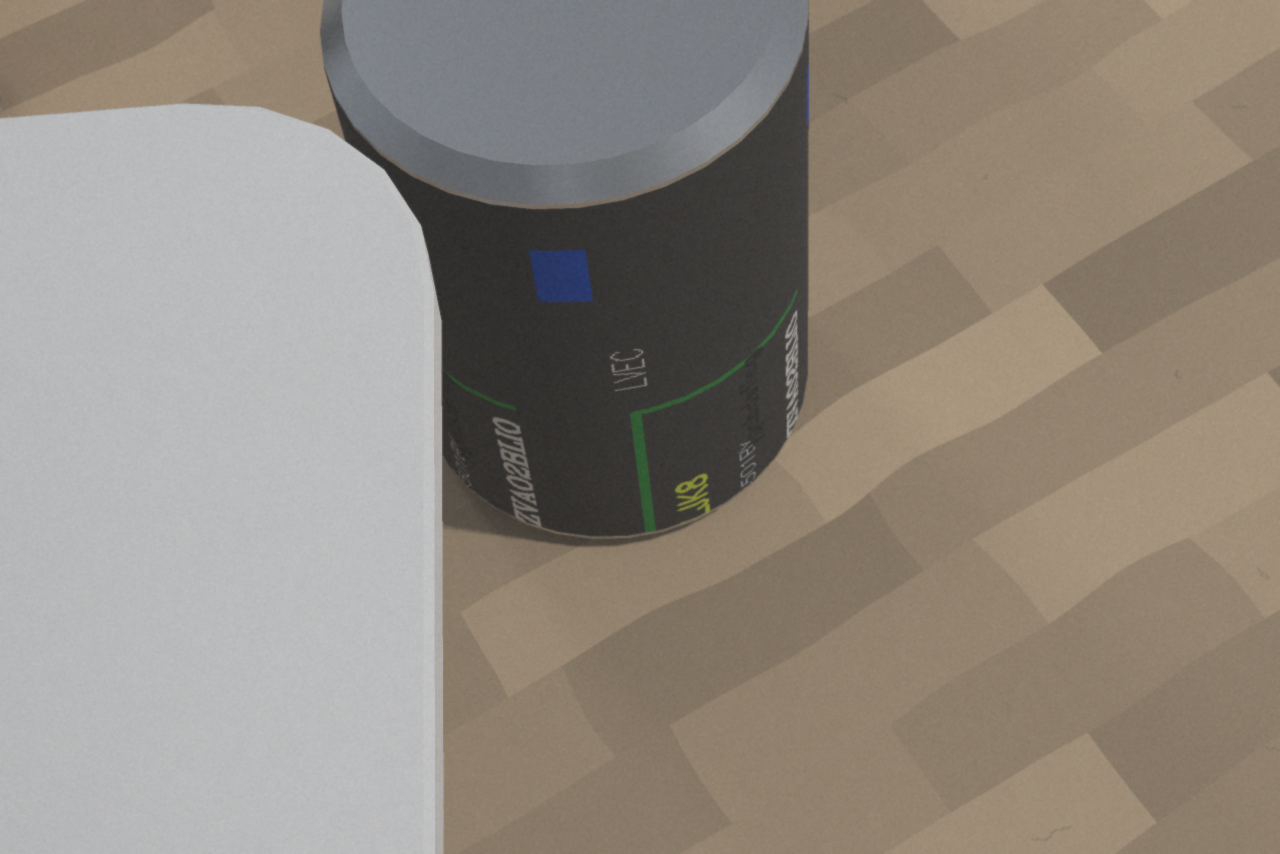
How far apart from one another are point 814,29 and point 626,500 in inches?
5.09

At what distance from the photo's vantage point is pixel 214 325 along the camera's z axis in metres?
0.25

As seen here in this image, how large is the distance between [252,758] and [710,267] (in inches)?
5.47

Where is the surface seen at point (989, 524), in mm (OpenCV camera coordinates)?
(64, 18, 400)

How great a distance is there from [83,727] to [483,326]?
134 millimetres

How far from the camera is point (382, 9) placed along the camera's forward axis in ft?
1.07

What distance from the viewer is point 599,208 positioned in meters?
0.31

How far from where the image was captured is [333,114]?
0.46 m

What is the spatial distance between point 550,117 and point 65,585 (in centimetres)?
11.4

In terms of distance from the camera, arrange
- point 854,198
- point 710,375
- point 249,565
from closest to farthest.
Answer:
point 249,565, point 710,375, point 854,198

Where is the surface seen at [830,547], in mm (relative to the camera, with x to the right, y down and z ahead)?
(35, 22, 400)

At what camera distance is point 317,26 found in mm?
472

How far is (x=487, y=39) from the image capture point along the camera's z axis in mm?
323

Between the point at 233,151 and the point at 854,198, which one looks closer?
the point at 233,151

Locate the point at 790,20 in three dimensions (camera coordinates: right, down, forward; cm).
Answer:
(2.2, -6.0, 32.3)

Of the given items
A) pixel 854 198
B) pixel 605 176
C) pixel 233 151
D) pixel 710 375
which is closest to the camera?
pixel 233 151

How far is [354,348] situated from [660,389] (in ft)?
0.39

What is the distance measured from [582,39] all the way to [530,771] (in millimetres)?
132

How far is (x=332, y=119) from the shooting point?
459mm

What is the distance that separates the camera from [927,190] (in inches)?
17.29

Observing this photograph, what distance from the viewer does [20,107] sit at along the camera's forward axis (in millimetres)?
466

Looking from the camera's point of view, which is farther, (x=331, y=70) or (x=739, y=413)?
(x=739, y=413)

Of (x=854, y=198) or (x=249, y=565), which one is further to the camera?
(x=854, y=198)
